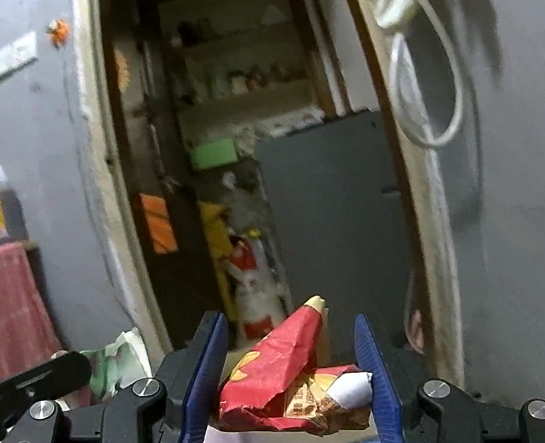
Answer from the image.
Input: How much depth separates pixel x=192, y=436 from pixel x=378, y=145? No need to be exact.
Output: Around 107 cm.
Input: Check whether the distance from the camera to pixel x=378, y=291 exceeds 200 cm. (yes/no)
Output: No.
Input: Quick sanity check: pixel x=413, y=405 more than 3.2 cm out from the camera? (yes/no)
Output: Yes.
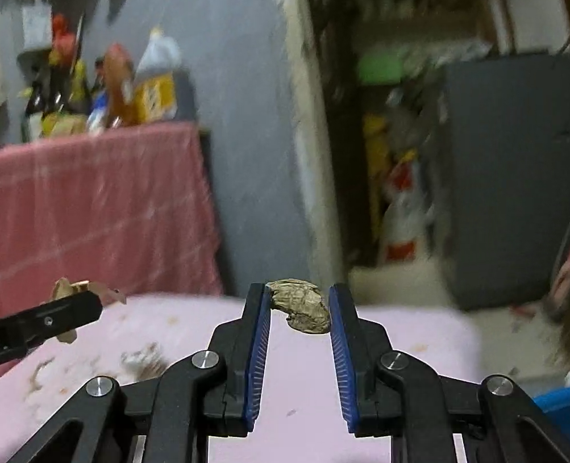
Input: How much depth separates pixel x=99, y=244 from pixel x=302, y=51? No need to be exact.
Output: Around 19 cm.
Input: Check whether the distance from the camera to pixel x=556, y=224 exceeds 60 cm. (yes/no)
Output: Yes.
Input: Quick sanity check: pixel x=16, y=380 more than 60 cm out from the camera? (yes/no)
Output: No.
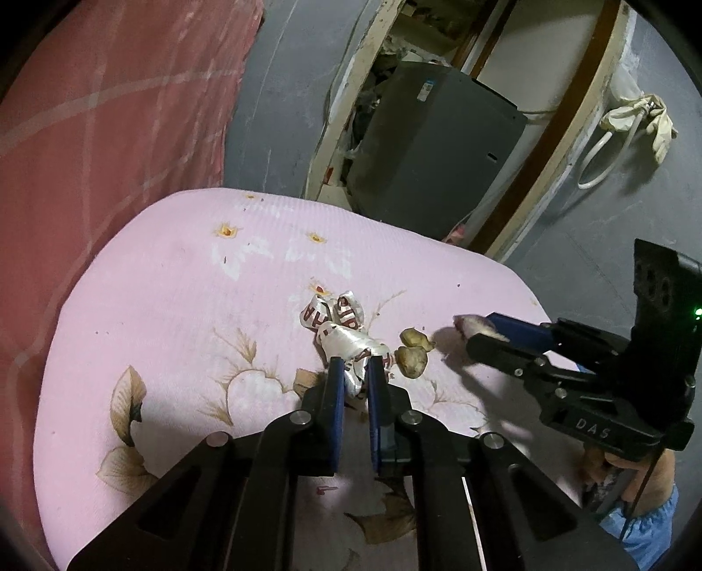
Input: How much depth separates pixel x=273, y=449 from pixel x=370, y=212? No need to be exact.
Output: Around 111 cm.
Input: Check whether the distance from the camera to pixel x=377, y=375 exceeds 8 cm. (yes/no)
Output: Yes.
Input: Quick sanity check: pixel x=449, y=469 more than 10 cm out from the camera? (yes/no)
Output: No.
